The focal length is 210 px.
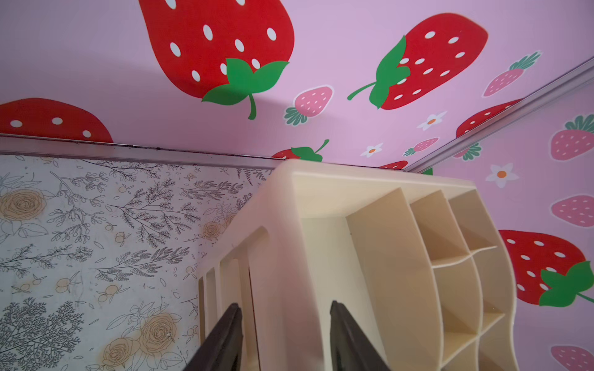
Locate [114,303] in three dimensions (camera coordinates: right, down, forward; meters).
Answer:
(-0.211, 0.126, 0.251)

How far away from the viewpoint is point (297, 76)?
0.297 metres

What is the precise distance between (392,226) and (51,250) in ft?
1.202

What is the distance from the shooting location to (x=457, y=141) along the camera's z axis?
0.624m

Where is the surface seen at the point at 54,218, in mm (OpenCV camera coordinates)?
(-288, 30, 254)

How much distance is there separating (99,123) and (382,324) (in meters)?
0.402

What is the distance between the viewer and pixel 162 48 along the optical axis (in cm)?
22.4

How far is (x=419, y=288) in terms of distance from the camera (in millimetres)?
124

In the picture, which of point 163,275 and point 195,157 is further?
point 195,157

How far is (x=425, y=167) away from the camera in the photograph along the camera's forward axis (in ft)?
2.295

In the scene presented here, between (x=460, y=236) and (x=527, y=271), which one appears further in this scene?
(x=527, y=271)

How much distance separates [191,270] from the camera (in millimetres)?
300

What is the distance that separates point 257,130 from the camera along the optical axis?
37.7 cm

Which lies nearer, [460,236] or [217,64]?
[460,236]

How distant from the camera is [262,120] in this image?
358 millimetres

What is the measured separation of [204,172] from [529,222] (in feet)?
2.517

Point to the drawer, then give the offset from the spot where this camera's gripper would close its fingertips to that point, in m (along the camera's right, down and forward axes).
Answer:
(321, 192), offset (0.018, -0.050, 0.023)

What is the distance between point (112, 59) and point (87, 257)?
0.219m
